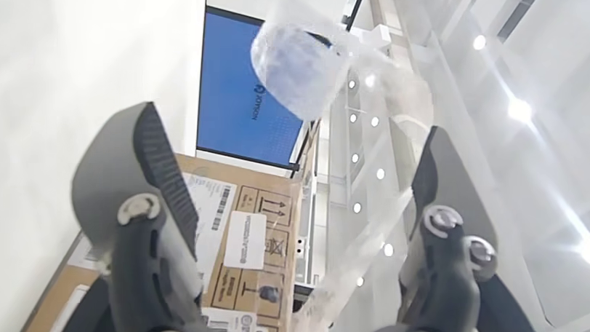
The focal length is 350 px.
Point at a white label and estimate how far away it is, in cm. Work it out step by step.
Position in the image: (248, 228)
Endpoints: (243, 268), (247, 213)
Size in pixels = √((247 − 243)² + (268 − 213)²) = 55 px
Physical size ≈ 4.7 cm
Distance = focal length × physical size ÷ size in pixels = 350 × 4.7 ÷ 55 = 29.9 cm
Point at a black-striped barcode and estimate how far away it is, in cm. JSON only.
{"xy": [222, 204], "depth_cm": 30.4}
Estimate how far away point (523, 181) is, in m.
4.879
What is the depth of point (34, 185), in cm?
18.1
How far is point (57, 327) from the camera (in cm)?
19.7
